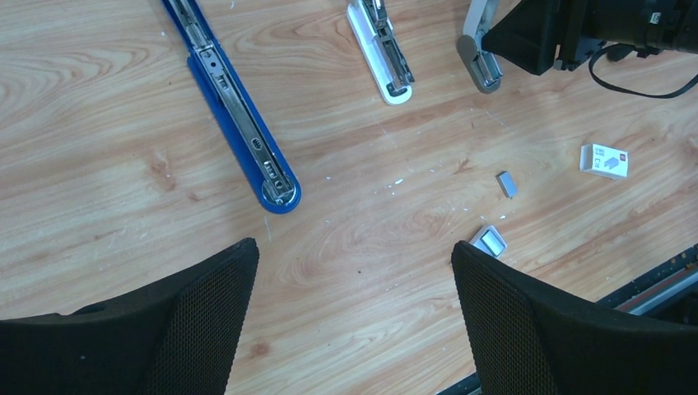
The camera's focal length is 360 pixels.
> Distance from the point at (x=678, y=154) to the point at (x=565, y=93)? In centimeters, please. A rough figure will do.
20
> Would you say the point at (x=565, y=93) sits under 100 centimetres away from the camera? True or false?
True
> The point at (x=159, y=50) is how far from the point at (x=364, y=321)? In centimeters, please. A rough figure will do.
30
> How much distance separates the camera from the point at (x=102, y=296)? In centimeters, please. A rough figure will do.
27
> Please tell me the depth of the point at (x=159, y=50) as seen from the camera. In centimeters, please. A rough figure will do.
29
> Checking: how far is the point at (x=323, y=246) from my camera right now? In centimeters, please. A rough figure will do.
33
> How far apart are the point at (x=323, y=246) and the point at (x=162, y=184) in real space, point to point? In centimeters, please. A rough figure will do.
15
